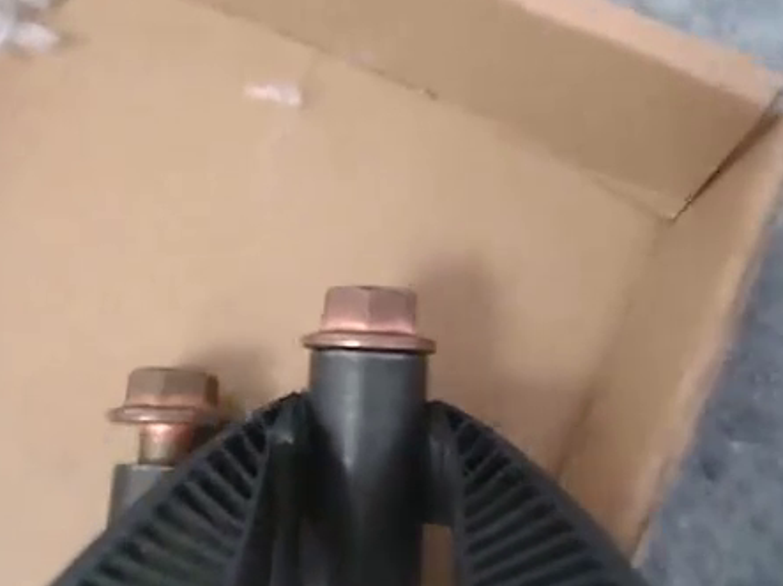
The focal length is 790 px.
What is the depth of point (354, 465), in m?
0.115
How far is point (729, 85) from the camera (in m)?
0.119
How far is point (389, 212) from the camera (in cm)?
15.2
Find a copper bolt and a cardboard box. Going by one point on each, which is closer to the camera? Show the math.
Copper bolt: at (170, 401), depth ≈ 13.0 cm
Cardboard box: at (508, 145), depth ≈ 15.4 cm
Depths: 13.0 < 15.4
Answer: copper bolt
